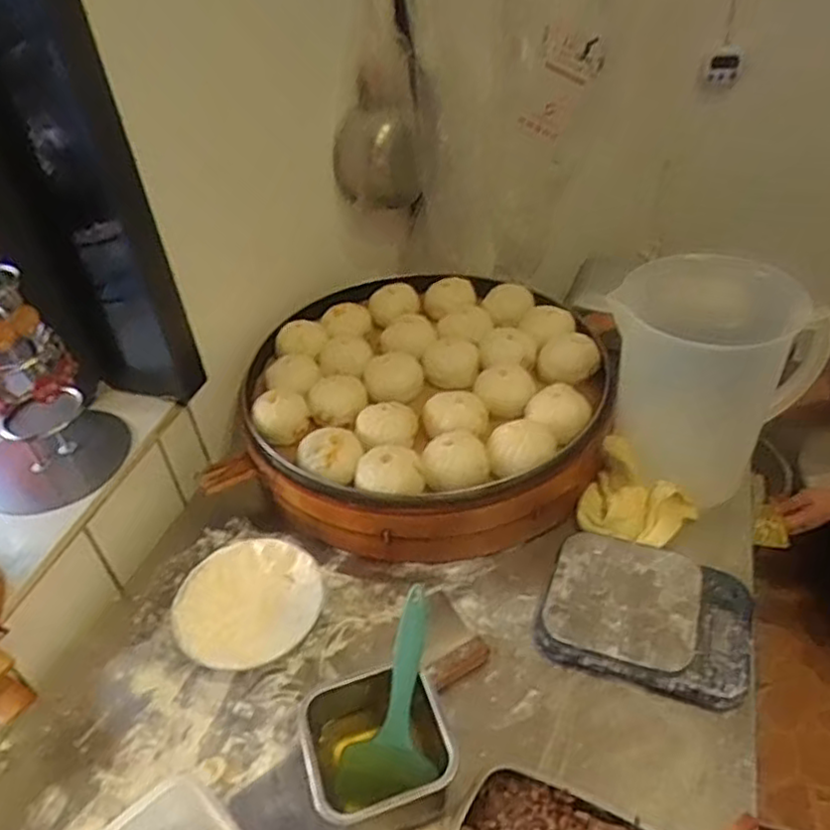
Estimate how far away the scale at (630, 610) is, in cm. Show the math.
Edges: (543, 593), (752, 657)
Real size ≈ 23.0 cm
Size in the image = √((752 - 543)² + (657 - 593)²) = 219 px
Focal length ≈ 700 px
Distance = focal length · real size / size in the image = 700 · 23.0 / 219 = 73.5 cm
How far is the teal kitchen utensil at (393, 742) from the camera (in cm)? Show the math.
Edges: (412, 586), (423, 786)
Real size ≈ 17.6 cm
Size in the image = √((423 - 412)² + (786 - 586)²) = 200 px
Distance = focal length · real size / size in the image = 700 · 17.6 / 200 = 61.6 cm
